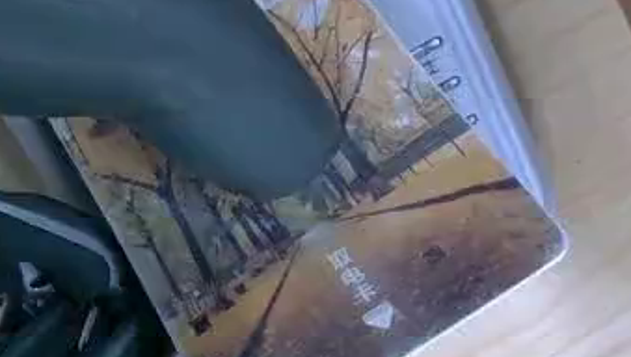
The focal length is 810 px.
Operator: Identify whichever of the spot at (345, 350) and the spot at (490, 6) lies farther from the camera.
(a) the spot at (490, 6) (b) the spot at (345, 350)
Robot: (a) the spot at (490, 6)
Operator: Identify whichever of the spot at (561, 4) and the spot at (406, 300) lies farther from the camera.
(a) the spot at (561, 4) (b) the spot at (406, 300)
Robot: (a) the spot at (561, 4)
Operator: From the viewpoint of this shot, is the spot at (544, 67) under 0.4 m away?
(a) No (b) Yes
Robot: (b) Yes
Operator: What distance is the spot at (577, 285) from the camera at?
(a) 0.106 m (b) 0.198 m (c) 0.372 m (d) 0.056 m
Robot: (b) 0.198 m
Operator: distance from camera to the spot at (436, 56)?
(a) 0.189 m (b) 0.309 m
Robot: (a) 0.189 m
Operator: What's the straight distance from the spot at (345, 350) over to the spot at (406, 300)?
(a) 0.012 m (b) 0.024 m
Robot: (a) 0.012 m
